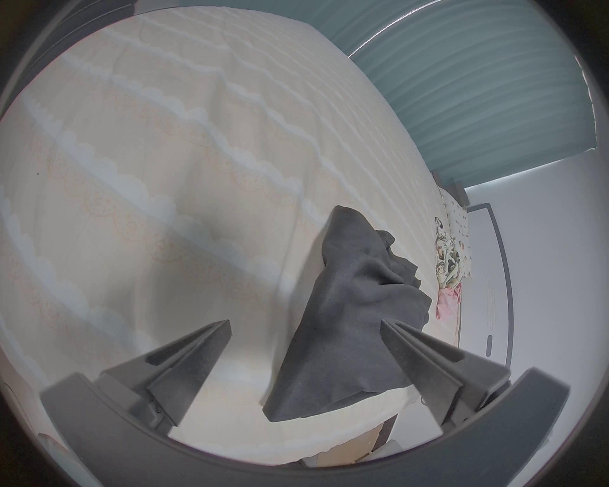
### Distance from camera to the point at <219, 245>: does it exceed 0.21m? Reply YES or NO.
NO

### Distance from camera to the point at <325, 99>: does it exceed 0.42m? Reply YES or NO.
NO

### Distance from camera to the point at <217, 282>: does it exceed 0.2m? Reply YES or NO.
NO

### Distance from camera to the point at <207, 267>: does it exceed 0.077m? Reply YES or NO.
YES

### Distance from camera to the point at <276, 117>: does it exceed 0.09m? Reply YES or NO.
YES

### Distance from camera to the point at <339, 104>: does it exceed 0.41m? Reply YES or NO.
NO

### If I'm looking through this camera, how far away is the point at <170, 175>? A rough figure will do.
Roughly 0.09m from the viewpoint.

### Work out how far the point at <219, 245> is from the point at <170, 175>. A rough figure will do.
It's about 0.06m.

